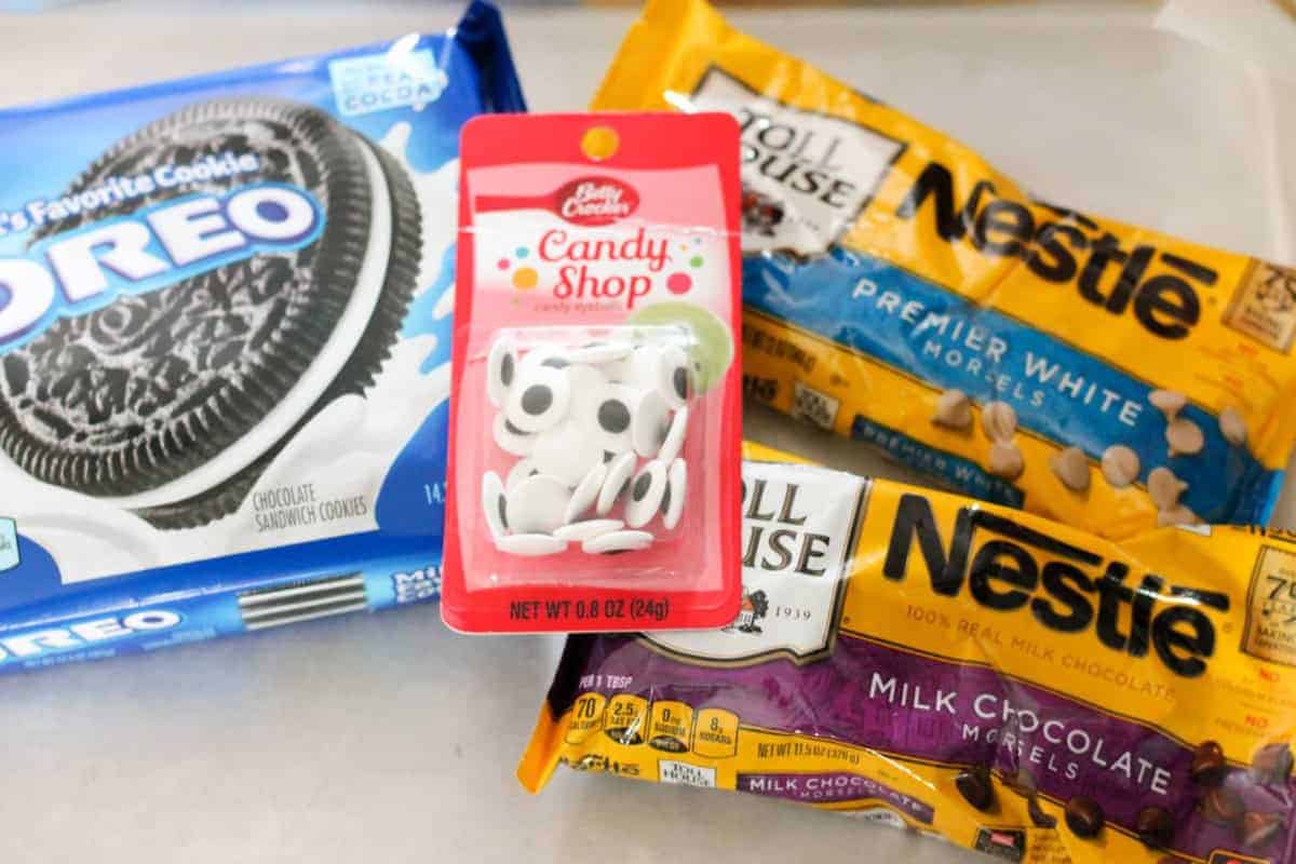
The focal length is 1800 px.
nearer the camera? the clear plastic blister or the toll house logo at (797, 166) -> the clear plastic blister
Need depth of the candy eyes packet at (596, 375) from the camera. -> roughly 48.8 centimetres
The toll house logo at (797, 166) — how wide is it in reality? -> roughly 5.1 centimetres
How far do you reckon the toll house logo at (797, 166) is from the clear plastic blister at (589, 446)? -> roughly 13.0 centimetres
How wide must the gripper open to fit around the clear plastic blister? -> roughly 6.7 centimetres
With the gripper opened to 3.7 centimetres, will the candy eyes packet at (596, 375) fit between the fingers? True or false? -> false
